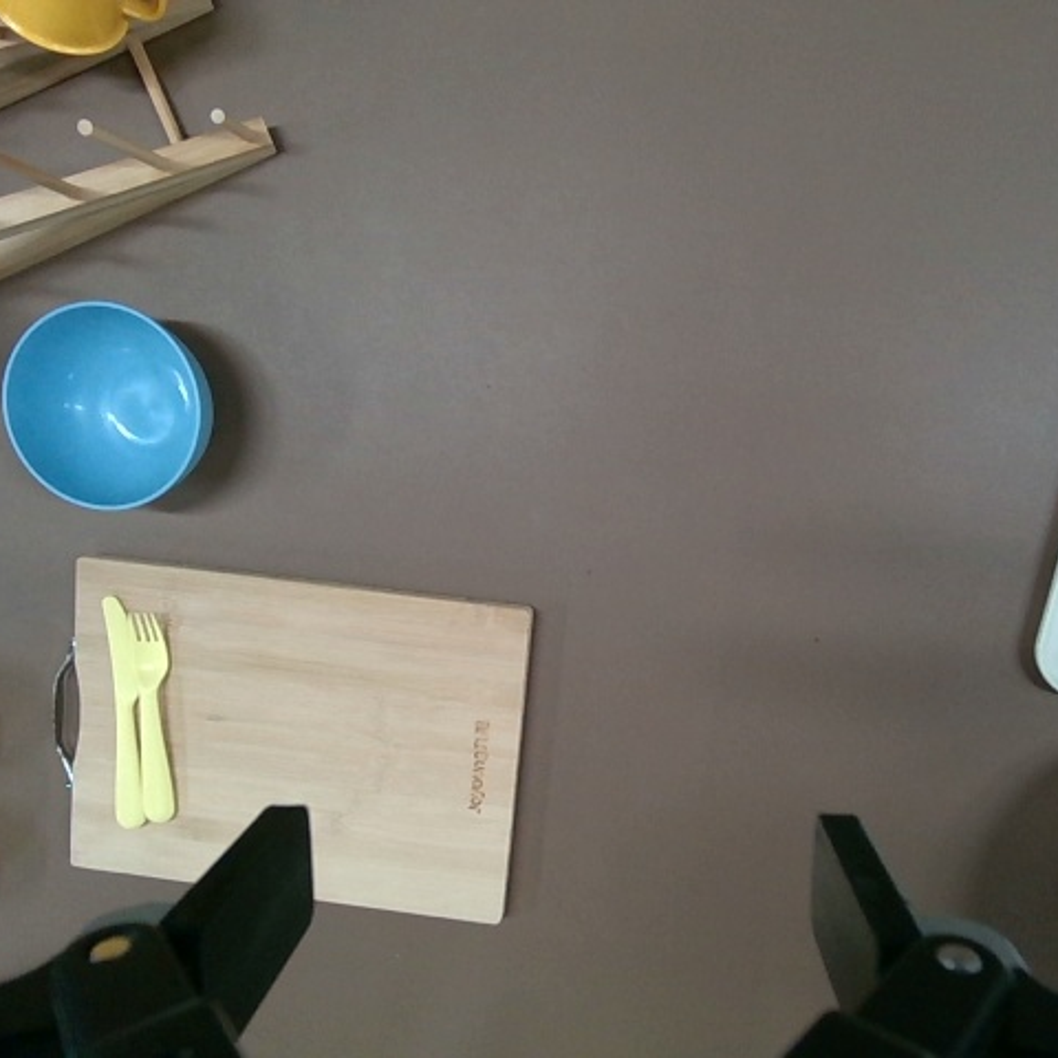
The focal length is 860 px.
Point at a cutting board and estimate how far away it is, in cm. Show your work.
Location: (362, 706)
Opposite edges: (79, 715), (517, 765)
Size in the image = sqrt((517 - 79)^2 + (765 - 715)^2) = 441 px
Physical size: about 32.6 cm
Distance from the camera = focal length * physical size / size in the image = 860 * 32.6 / 441 = 63.6 cm
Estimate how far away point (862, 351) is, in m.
0.582
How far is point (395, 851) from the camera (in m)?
0.626
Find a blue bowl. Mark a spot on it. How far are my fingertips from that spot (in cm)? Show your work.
Where the fingertips would meet: pixel (563, 861), depth: about 16.4 cm
Blue bowl: pixel (109, 402), depth: about 58.9 cm
Ahead = object depth - fingertip depth = 58.9 - 16.4 = 42.5 cm
Right of the fingertips: about -34.3 cm
Down from the fingertips: about -15.7 cm
Distance = sqrt(ahead^2 + right^2 + down^2) = sqrt(42.5^2 + (-34.3)^2 + (-15.7)^2) = 56.8 cm
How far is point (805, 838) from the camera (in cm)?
62.5
